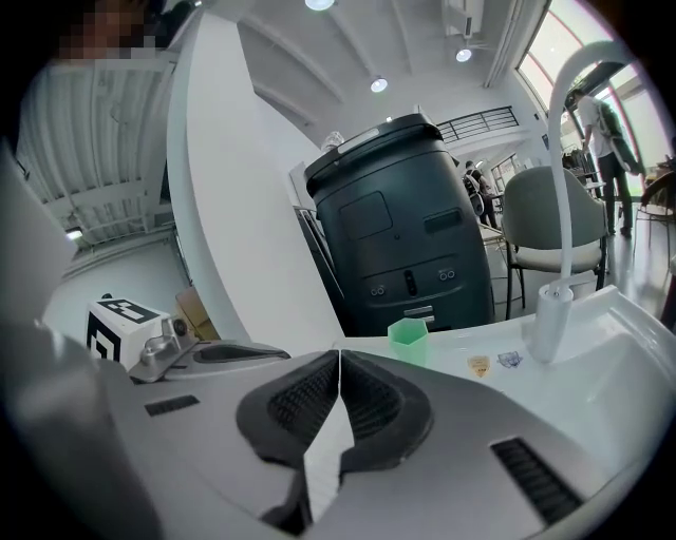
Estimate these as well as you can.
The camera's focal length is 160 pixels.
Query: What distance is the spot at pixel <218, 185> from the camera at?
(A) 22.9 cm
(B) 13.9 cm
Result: (A)
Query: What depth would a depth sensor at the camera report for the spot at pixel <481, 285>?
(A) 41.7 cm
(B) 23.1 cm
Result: (A)
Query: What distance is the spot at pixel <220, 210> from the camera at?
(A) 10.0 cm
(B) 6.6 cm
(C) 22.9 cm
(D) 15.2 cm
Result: (C)
